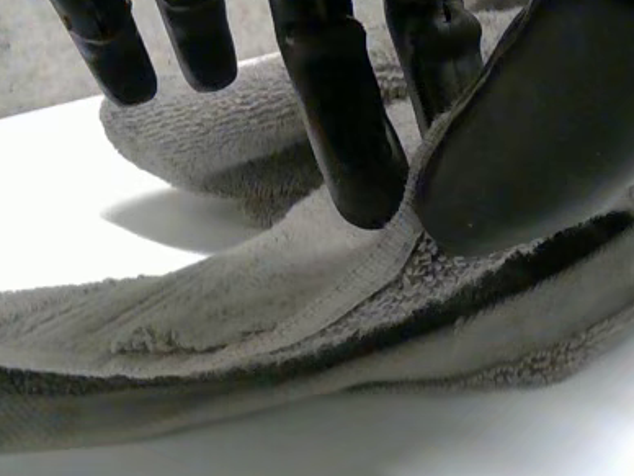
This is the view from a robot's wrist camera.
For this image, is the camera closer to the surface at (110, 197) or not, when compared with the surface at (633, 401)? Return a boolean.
false
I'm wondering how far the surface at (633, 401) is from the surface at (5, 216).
393 millimeters
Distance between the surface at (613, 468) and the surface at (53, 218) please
367 millimeters
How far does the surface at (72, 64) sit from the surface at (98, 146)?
208 millimeters
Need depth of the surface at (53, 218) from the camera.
429 millimeters
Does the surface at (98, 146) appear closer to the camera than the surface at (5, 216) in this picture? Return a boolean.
false
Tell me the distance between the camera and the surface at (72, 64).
738 millimeters
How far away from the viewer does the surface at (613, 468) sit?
172 millimeters
